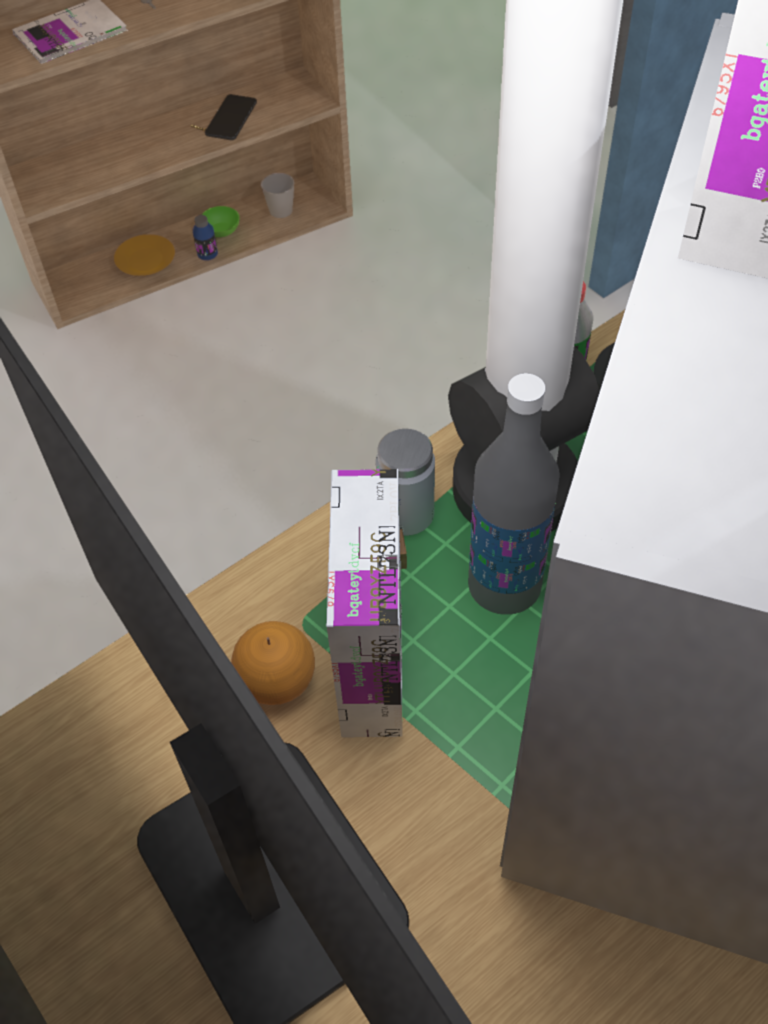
How far away from the viewer does point <248, 573> sit (m)? Answer: Roughly 1.199 meters
So how far away from us is the monitor at pixel <238, 792> in this picture (m)? Answer: Roughly 0.774 meters
Which sits closer to the camera, the jar at pixel <412, 476> or the box at pixel <365, 602>, in this frame? Answer: The box
Quick one: depth of the bottle at pixel <513, 506> (m)? Answer: Roughly 1.011 meters
Tell me the distance from the viewpoint to point <370, 198>. (in m) Answer: Roughly 2.858 meters
